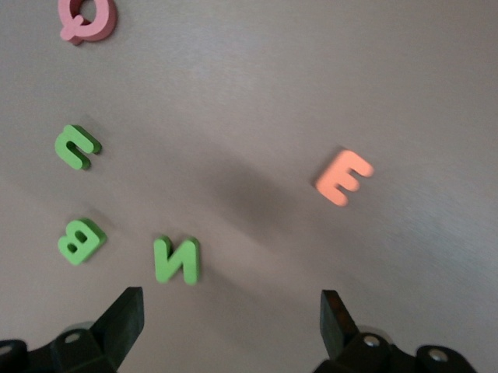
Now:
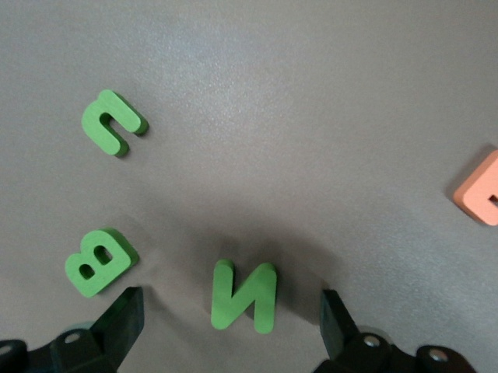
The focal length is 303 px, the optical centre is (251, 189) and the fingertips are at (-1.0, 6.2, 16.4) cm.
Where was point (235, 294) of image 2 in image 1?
[170, 259]
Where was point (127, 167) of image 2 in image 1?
[90, 176]
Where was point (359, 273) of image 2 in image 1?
[256, 242]
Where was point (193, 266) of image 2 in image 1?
[142, 239]
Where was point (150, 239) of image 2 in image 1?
[112, 224]
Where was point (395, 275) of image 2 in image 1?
[281, 243]
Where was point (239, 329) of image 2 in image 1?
[174, 282]
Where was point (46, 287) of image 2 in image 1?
[49, 260]
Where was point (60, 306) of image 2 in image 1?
[59, 271]
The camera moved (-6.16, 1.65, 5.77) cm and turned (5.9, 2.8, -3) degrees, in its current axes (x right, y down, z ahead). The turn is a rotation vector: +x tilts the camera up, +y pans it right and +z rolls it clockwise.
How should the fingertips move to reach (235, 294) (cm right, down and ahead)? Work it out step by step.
In image 1: (170, 259)
Lens distortion: small
Corrected for the turn = (170, 259) rotated by (-5.9, -2.8, 3) degrees = (147, 289)
Disparity in x = 147 - 235 = -88 px
Pixels from centre = 147 - 251 = -104 px
Depth = (focal length * move right - pixels from centre * move ahead) / disparity = (303 * (-6.16) - (-104) * 5.77) / (-88) = (-1866.48 - (-600.08)) / (-88) = -1266.4 / (-88) = 14.4 cm
Right of the camera = (x - centre x) * depth / focal length = (235 - 251) * 14.4 / 303 = -0.8 cm
Down from the camera = (y - centre y) * depth / focal length = (294 - 189) * 14.4 / 303 = 5.0 cm
From the fingertips = (right, down, depth) - fingertips = (-0.8, 5.0, 14.4) - (-1.0, 6.2, 16.4) = (0.2, -1.2, -2.0) cm
Between the fingers? maybe
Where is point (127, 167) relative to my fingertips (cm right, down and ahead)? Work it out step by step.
In image 1: (90, 176)
Lens distortion: small
Corrected for the turn = (90, 176) rotated by (-5.9, -2.8, 3) degrees = (71, 198)
Disparity in x = 71 - 127 = -56 px
Pixels from centre = 71 - 251 = -180 px
Depth = (focal length * move right - pixels from centre * move ahead) / disparity = (303 * (-6.16) - (-180) * 5.77) / (-56) = (-1866.48 - (-1038.6)) / (-56) = -827.88 / (-56) = 14.8 cm
Right of the camera = (x - centre x) * depth / focal length = (127 - 251) * 14.8 / 303 = -6.1 cm
Down from the camera = (y - centre y) * depth / focal length = (167 - 189) * 14.8 / 303 = -1.1 cm
From the fingertips = (right, down, depth) - fingertips = (-6.1, -1.1, 14.8) - (-1.0, 6.2, 16.4) = (-5.1, -7.3, -1.6) cm
Between the fingers? no
